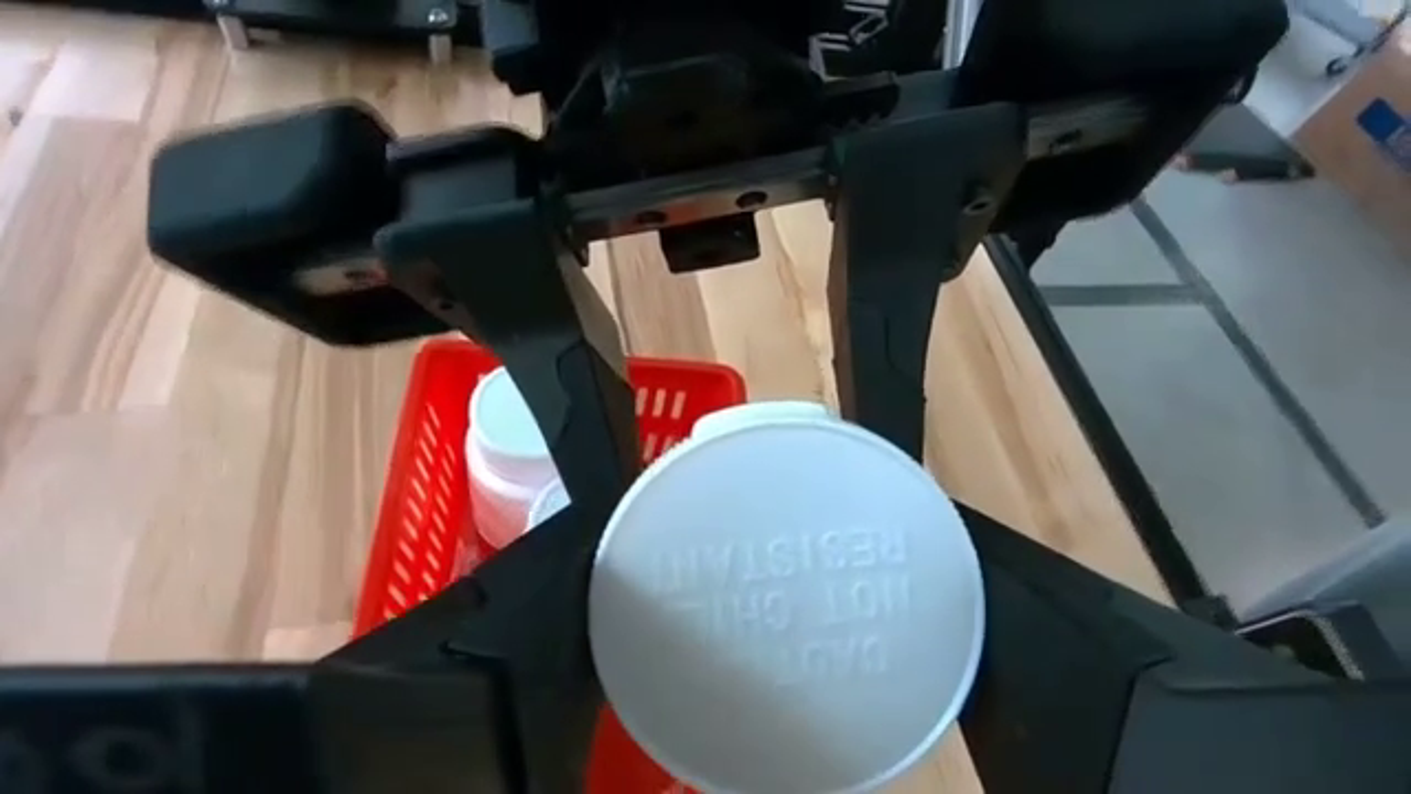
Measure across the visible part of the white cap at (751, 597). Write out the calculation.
Physical span: about 4.5 cm
Endpoints: (589, 597), (984, 597)
Apparent span = 984 - 589 = 395 px
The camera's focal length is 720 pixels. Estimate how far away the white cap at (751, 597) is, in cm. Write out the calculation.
Depth = focal length * physical span / apparent span = 720 * 4.5 / 395 = 8.2 cm
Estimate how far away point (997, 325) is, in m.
0.390
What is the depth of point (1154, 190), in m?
2.188
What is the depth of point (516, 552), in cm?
8.0
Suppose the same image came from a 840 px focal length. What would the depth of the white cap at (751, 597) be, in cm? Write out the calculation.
Depth = focal length * physical span / apparent span = 840 * 4.5 / 395 = 9.6 cm
